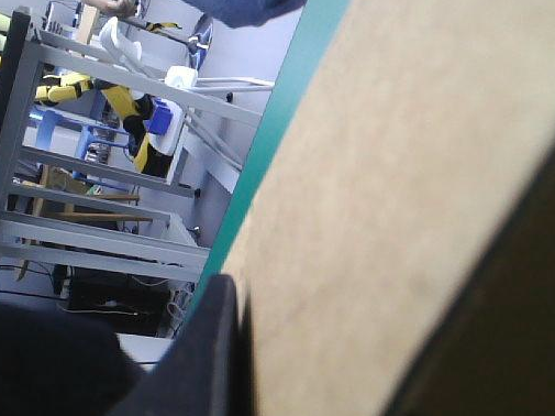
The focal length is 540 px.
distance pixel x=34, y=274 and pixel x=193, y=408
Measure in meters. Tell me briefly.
Close to 3.30 m.
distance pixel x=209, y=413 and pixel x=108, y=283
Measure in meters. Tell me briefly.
Close to 3.10 m.
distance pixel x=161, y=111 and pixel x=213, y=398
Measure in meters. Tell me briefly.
Close to 3.11 m.
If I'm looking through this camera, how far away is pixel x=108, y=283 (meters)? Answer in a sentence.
The depth is 3.00 m.
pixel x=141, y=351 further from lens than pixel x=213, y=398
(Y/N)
Y
